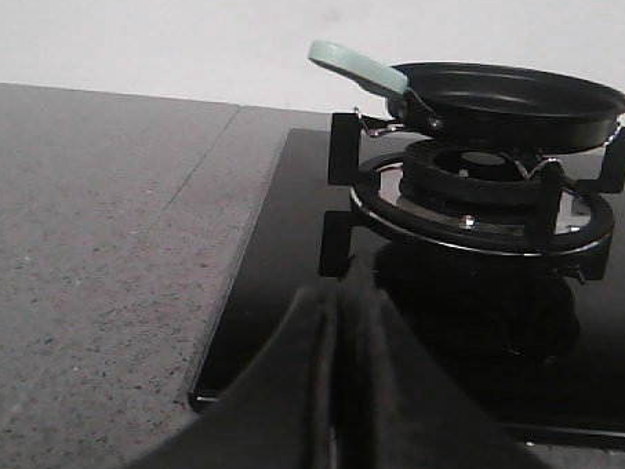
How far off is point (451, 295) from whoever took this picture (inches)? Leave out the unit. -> 13.7
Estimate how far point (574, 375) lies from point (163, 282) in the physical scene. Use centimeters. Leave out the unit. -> 20.1
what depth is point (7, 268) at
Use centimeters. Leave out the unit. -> 35.6
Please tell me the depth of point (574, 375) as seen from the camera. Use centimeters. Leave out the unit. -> 28.9
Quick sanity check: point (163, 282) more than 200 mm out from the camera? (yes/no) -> yes
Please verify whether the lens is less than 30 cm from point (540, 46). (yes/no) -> no
